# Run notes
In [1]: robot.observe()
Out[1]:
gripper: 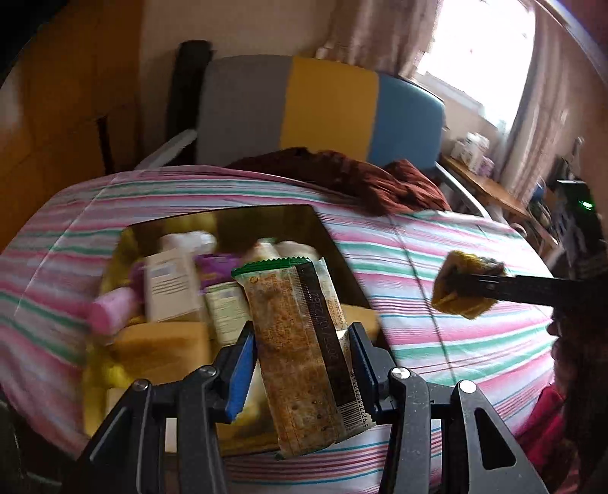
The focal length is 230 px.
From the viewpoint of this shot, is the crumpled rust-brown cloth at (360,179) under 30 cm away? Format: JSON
{"answer": false}
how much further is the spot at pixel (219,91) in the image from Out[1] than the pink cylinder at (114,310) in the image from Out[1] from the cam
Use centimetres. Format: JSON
{"answer_cm": 57.1}
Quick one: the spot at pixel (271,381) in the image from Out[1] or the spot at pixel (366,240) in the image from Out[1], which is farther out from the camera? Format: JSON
{"answer": "spot at pixel (366,240) in the image from Out[1]"}
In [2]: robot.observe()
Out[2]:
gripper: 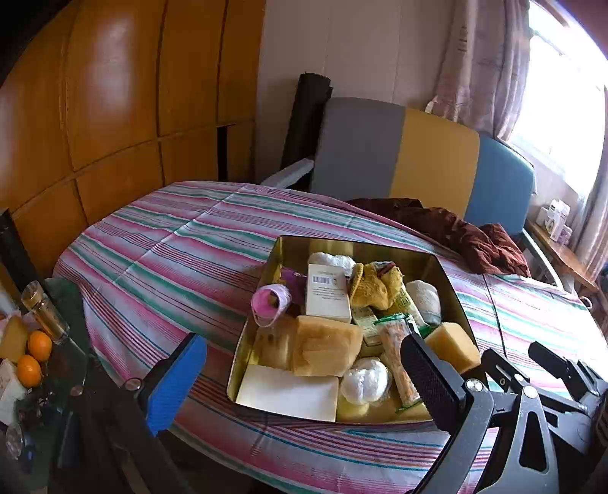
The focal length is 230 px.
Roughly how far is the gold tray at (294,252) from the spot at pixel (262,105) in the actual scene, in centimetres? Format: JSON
{"answer_cm": 128.9}
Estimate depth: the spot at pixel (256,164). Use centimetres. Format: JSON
{"answer_cm": 144.0}
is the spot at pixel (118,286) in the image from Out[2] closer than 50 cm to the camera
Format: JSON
{"answer": true}
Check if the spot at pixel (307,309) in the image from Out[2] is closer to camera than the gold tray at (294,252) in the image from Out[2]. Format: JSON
{"answer": true}
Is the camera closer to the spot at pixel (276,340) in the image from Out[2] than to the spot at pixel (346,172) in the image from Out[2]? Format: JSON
{"answer": true}
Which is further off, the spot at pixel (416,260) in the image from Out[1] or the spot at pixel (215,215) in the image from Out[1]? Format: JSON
{"answer": "spot at pixel (416,260) in the image from Out[1]"}
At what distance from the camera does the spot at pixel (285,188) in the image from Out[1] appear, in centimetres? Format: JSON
{"answer_cm": 46.0}
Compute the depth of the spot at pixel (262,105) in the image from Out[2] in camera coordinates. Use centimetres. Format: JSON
{"answer_cm": 119.2}
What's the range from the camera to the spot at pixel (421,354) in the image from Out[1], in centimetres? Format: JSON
{"answer_cm": 24.0}
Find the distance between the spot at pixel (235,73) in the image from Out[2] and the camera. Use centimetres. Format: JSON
{"answer_cm": 88.6}
